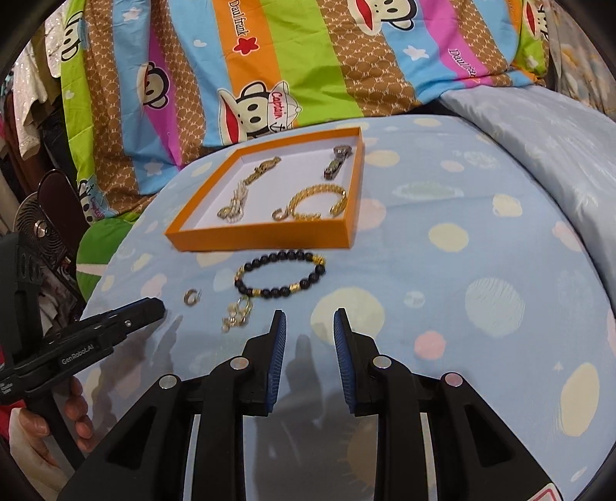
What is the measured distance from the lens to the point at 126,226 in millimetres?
513

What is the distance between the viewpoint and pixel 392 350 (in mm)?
130

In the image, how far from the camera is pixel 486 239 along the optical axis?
0.16 metres

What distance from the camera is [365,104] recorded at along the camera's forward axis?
0.46 meters

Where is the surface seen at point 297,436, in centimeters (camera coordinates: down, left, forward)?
(10.2, 0.7, 11.1)

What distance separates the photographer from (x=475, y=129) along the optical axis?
11.27 inches

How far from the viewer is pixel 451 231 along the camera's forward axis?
173 millimetres

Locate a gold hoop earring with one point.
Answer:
[191,297]

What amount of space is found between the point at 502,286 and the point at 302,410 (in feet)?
0.52

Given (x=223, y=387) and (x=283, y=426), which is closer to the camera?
(x=223, y=387)

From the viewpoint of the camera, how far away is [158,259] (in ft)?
0.89

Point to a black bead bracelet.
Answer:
(280, 278)

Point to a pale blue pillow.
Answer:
(539,127)

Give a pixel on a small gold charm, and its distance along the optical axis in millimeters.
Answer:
(237,313), 179 millimeters

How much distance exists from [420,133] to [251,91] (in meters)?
0.42

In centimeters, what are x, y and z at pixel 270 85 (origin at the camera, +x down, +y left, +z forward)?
(-43.0, 9.8, 47.0)

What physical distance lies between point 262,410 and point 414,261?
14.7 centimetres

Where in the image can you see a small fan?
(37, 227)

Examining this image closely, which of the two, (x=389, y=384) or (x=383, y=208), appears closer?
(x=389, y=384)

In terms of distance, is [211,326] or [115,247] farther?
[115,247]

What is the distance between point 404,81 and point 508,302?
1.652 ft

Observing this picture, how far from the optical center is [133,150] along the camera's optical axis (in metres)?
0.49

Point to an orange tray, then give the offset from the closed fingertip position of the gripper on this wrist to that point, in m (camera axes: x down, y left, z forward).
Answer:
[262, 235], offset (-0.057, 0.042, 0.073)
